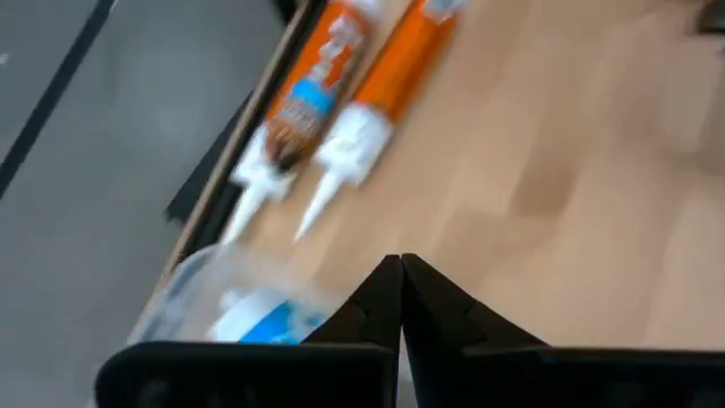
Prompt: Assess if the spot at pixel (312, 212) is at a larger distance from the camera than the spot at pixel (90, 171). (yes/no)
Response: No

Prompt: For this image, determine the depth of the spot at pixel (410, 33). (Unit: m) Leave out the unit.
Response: 0.332

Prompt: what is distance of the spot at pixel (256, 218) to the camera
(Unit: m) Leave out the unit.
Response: 0.347

